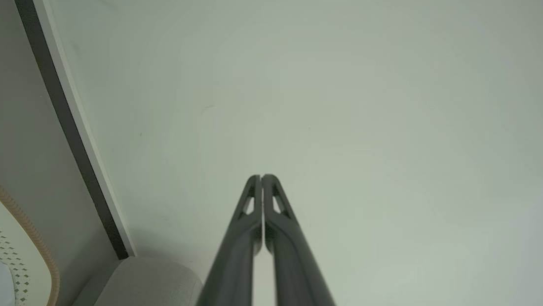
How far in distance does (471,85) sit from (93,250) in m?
1.096

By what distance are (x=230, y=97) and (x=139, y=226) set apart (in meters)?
0.533

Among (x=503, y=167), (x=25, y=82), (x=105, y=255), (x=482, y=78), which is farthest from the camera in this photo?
(x=105, y=255)

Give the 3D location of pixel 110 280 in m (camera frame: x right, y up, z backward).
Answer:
(-0.428, -0.341, -0.593)

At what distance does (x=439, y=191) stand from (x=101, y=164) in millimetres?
944

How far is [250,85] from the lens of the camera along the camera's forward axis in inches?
21.51

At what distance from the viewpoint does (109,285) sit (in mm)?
580

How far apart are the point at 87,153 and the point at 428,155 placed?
0.895 meters

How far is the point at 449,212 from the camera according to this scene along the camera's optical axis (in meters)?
0.719

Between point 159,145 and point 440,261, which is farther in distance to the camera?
point 440,261

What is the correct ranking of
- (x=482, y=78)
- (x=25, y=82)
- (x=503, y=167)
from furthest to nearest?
(x=503, y=167), (x=482, y=78), (x=25, y=82)

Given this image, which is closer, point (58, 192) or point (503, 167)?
point (58, 192)

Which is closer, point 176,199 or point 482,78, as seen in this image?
point 482,78

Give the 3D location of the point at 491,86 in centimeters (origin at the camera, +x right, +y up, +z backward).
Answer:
(49.2, 14.8, -55.3)

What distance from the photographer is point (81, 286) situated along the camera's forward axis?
0.627m

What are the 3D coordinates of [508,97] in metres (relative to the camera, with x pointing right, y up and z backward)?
(0.542, 0.126, -0.562)

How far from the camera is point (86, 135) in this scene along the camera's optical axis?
1.918 ft

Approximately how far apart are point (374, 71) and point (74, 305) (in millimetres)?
923

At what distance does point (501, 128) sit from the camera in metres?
0.596

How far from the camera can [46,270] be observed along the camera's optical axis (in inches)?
14.71

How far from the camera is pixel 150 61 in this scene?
517 mm

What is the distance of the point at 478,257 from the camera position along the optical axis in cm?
80.3

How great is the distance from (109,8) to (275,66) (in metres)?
0.358
